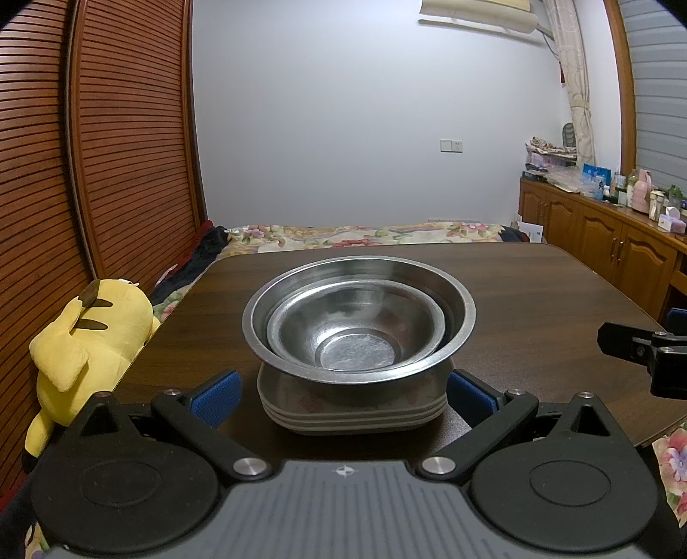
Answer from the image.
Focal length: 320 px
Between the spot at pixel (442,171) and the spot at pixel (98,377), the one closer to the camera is the spot at pixel (98,377).
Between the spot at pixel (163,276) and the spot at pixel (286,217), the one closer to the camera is the spot at pixel (163,276).
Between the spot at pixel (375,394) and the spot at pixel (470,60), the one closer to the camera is the spot at pixel (375,394).
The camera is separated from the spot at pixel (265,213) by 2.20 metres.
